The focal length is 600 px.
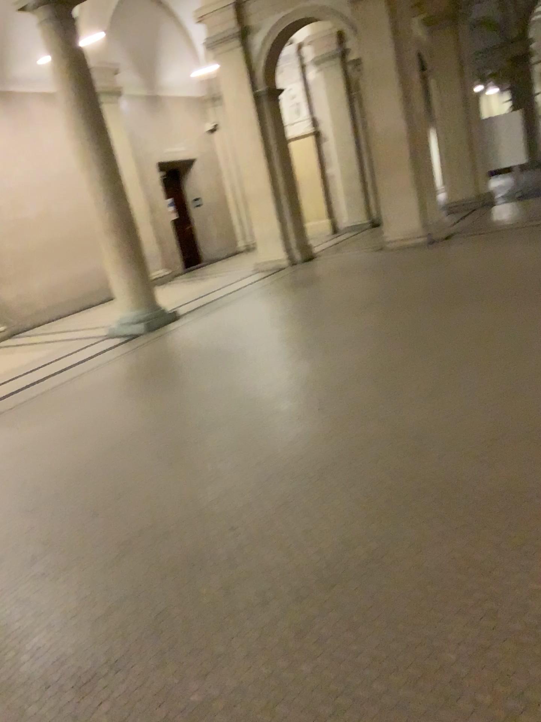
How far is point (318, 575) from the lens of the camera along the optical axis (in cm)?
223

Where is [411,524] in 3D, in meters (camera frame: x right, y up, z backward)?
(0.57, -0.69, -2.42)

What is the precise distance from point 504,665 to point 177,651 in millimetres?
1028

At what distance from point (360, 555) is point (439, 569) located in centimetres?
31

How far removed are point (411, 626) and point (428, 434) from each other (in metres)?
1.42

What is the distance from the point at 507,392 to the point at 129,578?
2.32 meters

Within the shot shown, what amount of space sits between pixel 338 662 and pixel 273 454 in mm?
1635

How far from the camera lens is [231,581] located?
232cm

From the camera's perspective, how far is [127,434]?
427 centimetres

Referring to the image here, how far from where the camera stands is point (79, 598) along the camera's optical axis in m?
2.43

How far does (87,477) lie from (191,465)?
2.26ft

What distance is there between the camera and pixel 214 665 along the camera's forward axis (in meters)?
1.91

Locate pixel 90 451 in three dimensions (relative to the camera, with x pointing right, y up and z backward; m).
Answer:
(-1.22, -0.67, -4.09)

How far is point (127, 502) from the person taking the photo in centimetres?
319

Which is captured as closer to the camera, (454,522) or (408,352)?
(454,522)

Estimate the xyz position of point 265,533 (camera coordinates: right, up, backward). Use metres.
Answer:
(-0.02, -0.78, -2.60)

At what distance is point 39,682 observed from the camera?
2008mm

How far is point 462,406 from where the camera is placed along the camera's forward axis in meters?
3.45

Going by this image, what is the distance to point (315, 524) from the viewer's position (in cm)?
258
